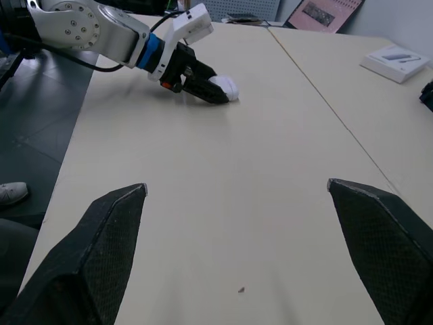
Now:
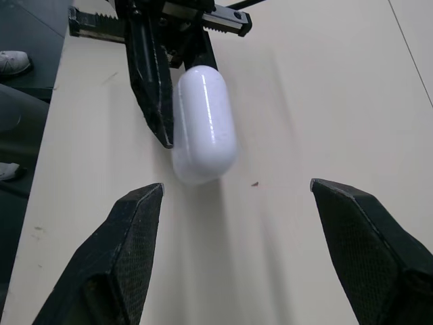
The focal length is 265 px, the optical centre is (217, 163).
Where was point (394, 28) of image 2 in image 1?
[342, 128]
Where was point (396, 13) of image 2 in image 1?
[340, 117]
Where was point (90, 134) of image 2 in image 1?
hidden
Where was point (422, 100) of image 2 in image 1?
[385, 184]
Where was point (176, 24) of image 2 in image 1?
moved
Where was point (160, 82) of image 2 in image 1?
moved
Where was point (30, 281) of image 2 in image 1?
out of view
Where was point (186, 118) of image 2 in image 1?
moved
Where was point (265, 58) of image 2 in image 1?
[237, 170]
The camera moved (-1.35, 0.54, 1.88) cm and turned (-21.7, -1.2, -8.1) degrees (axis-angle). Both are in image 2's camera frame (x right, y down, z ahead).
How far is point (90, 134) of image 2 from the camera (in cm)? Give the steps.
Match in image 1: hidden, so can't triangulate
Depth by eye: about 20.2 cm
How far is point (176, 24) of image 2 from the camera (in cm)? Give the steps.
Match in image 1: it moved, so can't triangulate
Depth by eye: about 15.3 cm
